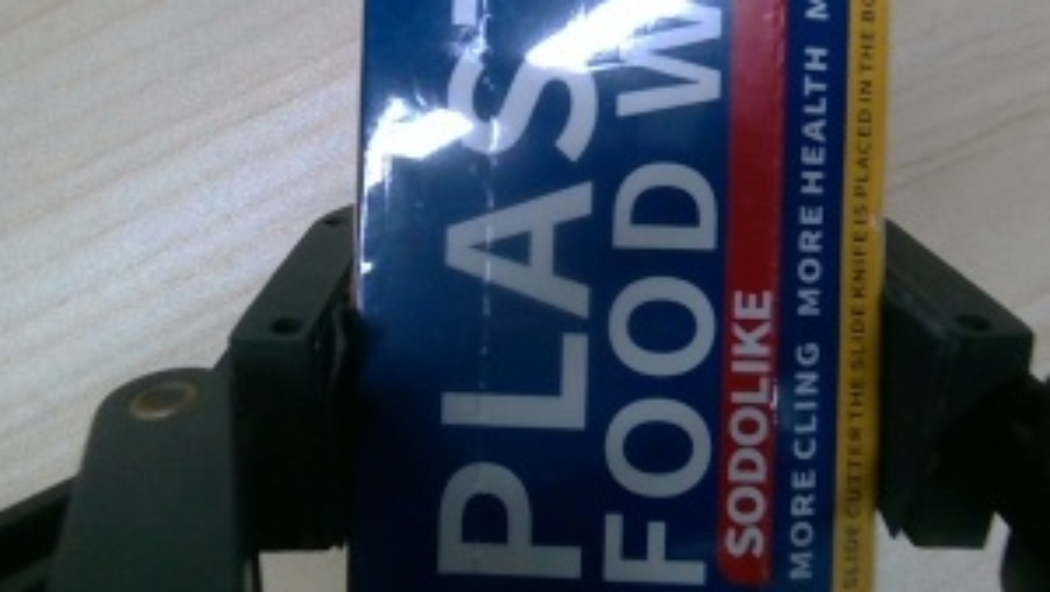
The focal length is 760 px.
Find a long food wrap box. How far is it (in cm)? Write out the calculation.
Position in the image: (628, 33)
Endpoints: (363, 199), (877, 211)
Span in pixels = √((877 - 363)² + (211 - 199)²) = 514 px
True span ≈ 4.4 cm
Depth = focal length × true span / span in pixels = 760 × 4.4 / 514 = 6.5 cm
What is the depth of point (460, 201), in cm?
6.4
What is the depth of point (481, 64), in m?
0.065
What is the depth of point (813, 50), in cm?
6.5
